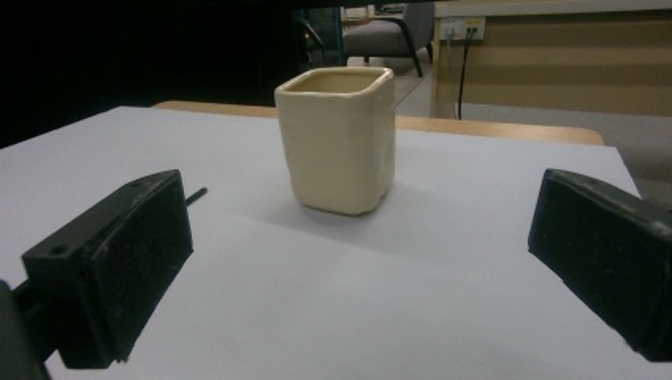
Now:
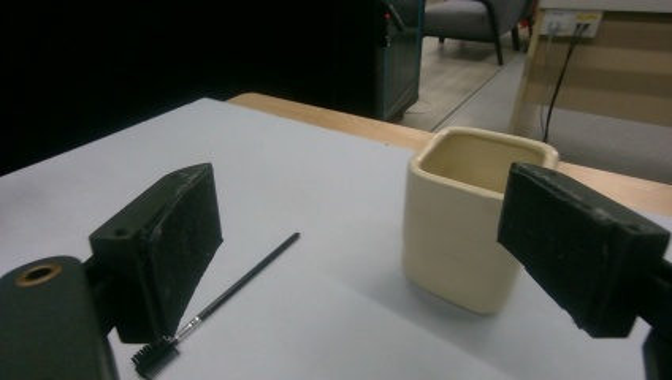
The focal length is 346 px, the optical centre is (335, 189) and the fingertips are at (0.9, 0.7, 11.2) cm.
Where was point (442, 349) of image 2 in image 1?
[326, 244]
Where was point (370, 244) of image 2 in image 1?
[270, 187]
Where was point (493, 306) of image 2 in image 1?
[369, 205]
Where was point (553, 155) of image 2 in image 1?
[386, 74]
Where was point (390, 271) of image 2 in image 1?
[287, 202]
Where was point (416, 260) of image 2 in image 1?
[300, 179]
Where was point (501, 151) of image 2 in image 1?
[357, 81]
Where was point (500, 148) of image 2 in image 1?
[355, 78]
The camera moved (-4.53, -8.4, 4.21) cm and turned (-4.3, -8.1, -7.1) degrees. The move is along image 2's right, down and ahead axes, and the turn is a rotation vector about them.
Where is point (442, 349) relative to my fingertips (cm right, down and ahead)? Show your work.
Same point in image 1: (326, 244)
Lens distortion: small
With the camera's turn undone = (326, 244) rotated by (4.3, 8.1, 7.1) degrees = (370, 219)
Parallax in y = 219 - 349 = -130 px
Pixels from centre = 219 - 189 = 30 px
Depth = (focal length * move down - pixels from centre * move ahead) / parallax = (346 * (-8.4) - 30 * 4.21) / (-130) = (-2906.4 - 126.3) / (-130) = -3032.7 / (-130) = 23.3 cm
Right of the camera = (x - centre x) * depth / focal length = (442 - 335) * 23.3 / 346 = 7.2 cm
Down from the camera = (y - centre y) * depth / focal length = (349 - 189) * 23.3 / 346 = 10.8 cm
From the fingertips = (right, down, depth) - fingertips = (7.2, 10.8, 23.3) - (0.9, 0.7, 11.2) = (6.3, 10.1, 12.1) cm
Between the fingers? no
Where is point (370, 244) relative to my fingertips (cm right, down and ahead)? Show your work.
Same point in image 1: (270, 187)
Lens distortion: small
With the camera's turn undone = (270, 187) rotated by (4.3, 8.1, 7.1) degrees = (322, 156)
Parallax in y = 156 - 244 = -88 px
Pixels from centre = 156 - 189 = -33 px
Depth = (focal length * move down - pixels from centre * move ahead) / parallax = (346 * (-8.4) - (-33) * 4.21) / (-88) = (-2906.4 - (-138.93)) / (-88) = -2767.47 / (-88) = 31.4 cm
Right of the camera = (x - centre x) * depth / focal length = (370 - 335) * 31.4 / 346 = 3.2 cm
Down from the camera = (y - centre y) * depth / focal length = (244 - 189) * 31.4 / 346 = 5.0 cm
From the fingertips = (right, down, depth) - fingertips = (3.2, 5.0, 31.4) - (0.9, 0.7, 11.2) = (2.3, 4.3, 20.2) cm
Between the fingers? no
